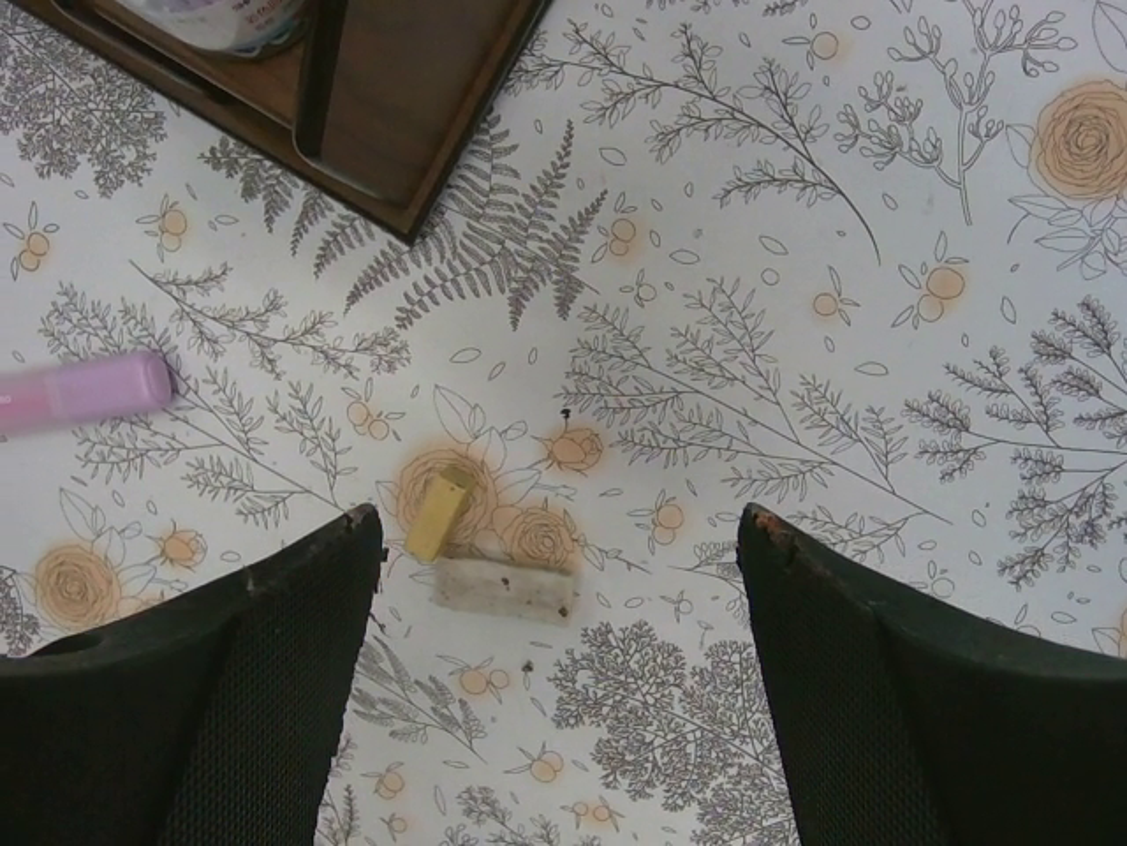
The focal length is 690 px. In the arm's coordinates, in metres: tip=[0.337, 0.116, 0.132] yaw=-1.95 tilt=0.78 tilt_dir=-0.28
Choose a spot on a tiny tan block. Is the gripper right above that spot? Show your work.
Tiny tan block: at (448, 492)
Spot straight below the gripper: (593, 451)
Gap right in the picture: about -0.052 m
Gap up in the picture: about -0.013 m
Picture right, in the arm's axes = (cos(yaw), sin(yaw)) = (cos(-1.95), sin(-1.95)) = (-0.370, -0.929)
Picture up, in the arm's axes = (-sin(yaw), cos(yaw)) = (0.929, -0.370)
Move = gap right * picture right + gap up * picture up = -0.052 * (-0.370, -0.929) + (-0.013) * (0.929, -0.370) = (0.007, 0.053) m
New position = tip + move = (0.337, 0.116) + (0.007, 0.053) = (0.344, 0.169) m
Length of the move = sqrt(0.007^2 + 0.053^2) = 0.053 m
Lined up (within 0.02 m)? 0.053 >= 0.02, so no
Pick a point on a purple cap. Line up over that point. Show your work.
Purple cap: at (118, 386)
Spot straight below the gripper: (593, 451)
Gap right in the picture: about -0.182 m
Gap up in the picture: about 0.025 m
Picture right, in the arm's axes = (cos(yaw), sin(yaw)) = (cos(-1.95), sin(-1.95)) = (-0.370, -0.929)
Picture up, in the arm's axes = (-sin(yaw), cos(yaw)) = (0.929, -0.370)
Move = gap right * picture right + gap up * picture up = -0.182 * (-0.370, -0.929) + 0.025 * (0.929, -0.370) = (0.091, 0.160) m
New position = tip + move = (0.337, 0.116) + (0.091, 0.160) = (0.428, 0.276) m
Length of the move = sqrt(0.091^2 + 0.160^2) = 0.184 m
Already lined up (within 0.02 m)? 0.184 >= 0.02, so no
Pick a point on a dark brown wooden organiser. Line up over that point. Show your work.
Dark brown wooden organiser: at (370, 106)
Spot straight below the gripper: (593, 451)
Gap right in the picture: about -0.055 m
Gap up in the picture: about 0.103 m
Picture right, in the arm's axes = (cos(yaw), sin(yaw)) = (cos(-1.95), sin(-1.95)) = (-0.370, -0.929)
Picture up, in the arm's axes = (-sin(yaw), cos(yaw)) = (0.929, -0.370)
Move = gap right * picture right + gap up * picture up = -0.055 * (-0.370, -0.929) + 0.103 * (0.929, -0.370) = (0.116, 0.013) m
New position = tip + move = (0.337, 0.116) + (0.116, 0.013) = (0.453, 0.129) m
Length of the move = sqrt(0.116^2 + 0.013^2) = 0.117 m
Already lined up (within 0.02 m)? 0.117 >= 0.02, so no
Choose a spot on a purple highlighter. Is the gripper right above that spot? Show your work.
Purple highlighter: at (83, 392)
Spot straight below the gripper: (593, 451)
Gap right in the picture: about -0.197 m
Gap up in the picture: about 0.023 m
Picture right, in the arm's axes = (cos(yaw), sin(yaw)) = (cos(-1.95), sin(-1.95)) = (-0.370, -0.929)
Picture up, in the arm's axes = (-sin(yaw), cos(yaw)) = (0.929, -0.370)
Move = gap right * picture right + gap up * picture up = -0.197 * (-0.370, -0.929) + 0.023 * (0.929, -0.370) = (0.094, 0.175) m
New position = tip + move = (0.337, 0.116) + (0.094, 0.175) = (0.431, 0.291) m
Length of the move = sqrt(0.094^2 + 0.175^2) = 0.199 m
Lined up (within 0.02 m)? 0.199 >= 0.02, so no
